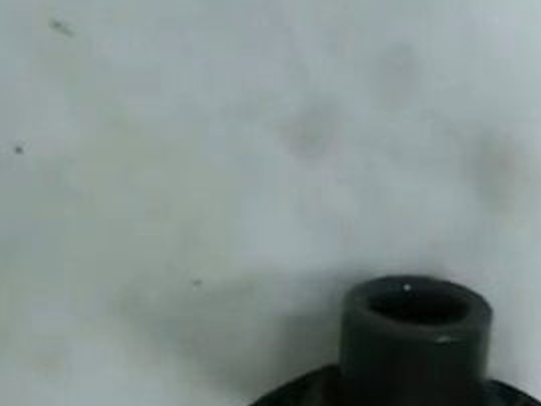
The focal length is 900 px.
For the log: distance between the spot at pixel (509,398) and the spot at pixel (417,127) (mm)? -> Approx. 39 millimeters.
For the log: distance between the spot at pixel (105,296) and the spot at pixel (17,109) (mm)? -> Approx. 29 millimeters.
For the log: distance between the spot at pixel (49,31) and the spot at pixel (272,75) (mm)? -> Approx. 29 millimeters.
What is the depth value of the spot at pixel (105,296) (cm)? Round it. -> Approx. 14 centimeters.
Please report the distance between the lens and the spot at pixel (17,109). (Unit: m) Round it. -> Approx. 0.13 meters.
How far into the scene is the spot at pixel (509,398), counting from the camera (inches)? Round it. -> Approx. 5 inches.
